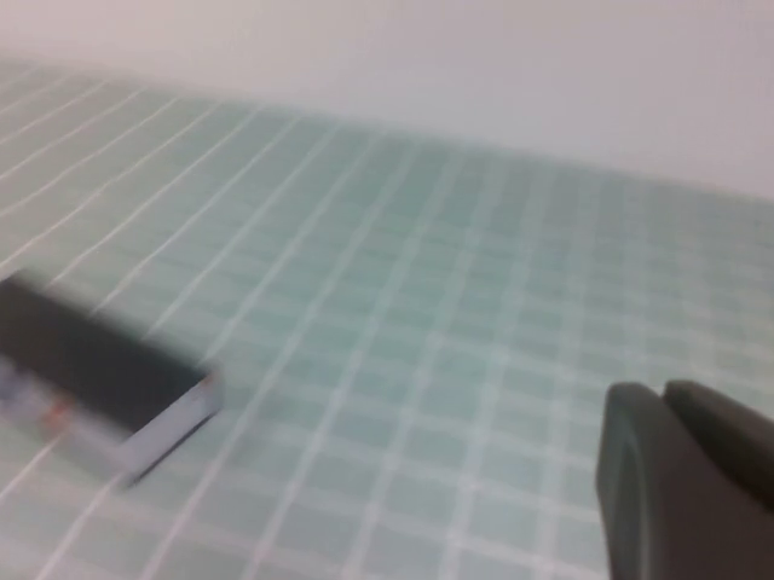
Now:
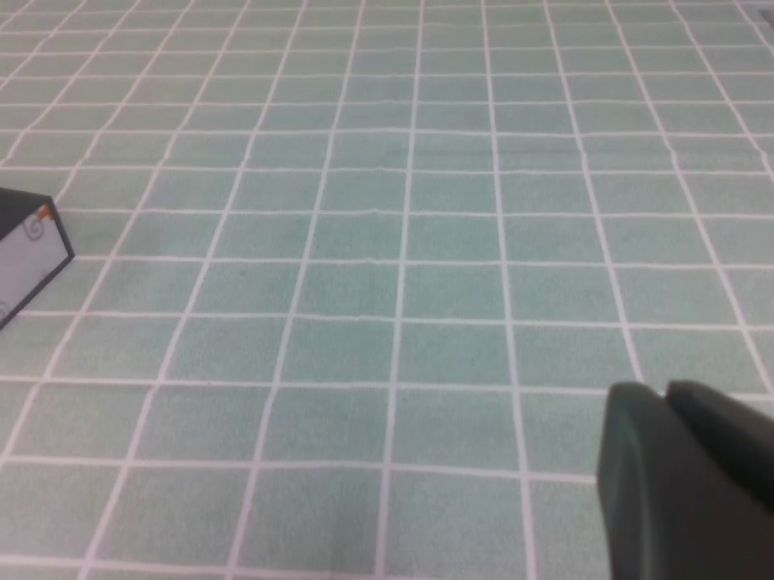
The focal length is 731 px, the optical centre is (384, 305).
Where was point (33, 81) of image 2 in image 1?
[197, 236]
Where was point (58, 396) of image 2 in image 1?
[189, 541]
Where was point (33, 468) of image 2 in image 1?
out of view
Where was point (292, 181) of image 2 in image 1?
[391, 380]
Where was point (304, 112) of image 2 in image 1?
[409, 314]
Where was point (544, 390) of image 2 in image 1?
out of view
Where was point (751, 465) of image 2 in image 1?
on the gripper
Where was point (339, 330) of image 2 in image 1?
[410, 532]
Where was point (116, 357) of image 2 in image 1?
[236, 515]
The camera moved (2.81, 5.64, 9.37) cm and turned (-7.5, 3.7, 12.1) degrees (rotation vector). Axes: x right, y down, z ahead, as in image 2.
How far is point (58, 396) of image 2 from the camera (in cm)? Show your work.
Match in image 1: (189, 541)
Lens distortion: small
Without the rotation = (189, 541) rotated by (7.5, -3.7, -12.1) degrees = (189, 482)
Parallax in x = 189 − 58 = 131 px
Pixels from centre = 189 − 384 = -195 px
Depth = (focal length × move right − pixels from centre × move ahead) ÷ parallax = (731 × 2.81 − (-195) × 9.37) ÷ 131 = (2054.11 − (-1827.15)) ÷ 131 = 3881.26 ÷ 131 = 29.6 cm
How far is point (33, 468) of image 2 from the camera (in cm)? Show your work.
Match in image 1: out of view, so can't triangulate
Depth ≈ 27.2 cm
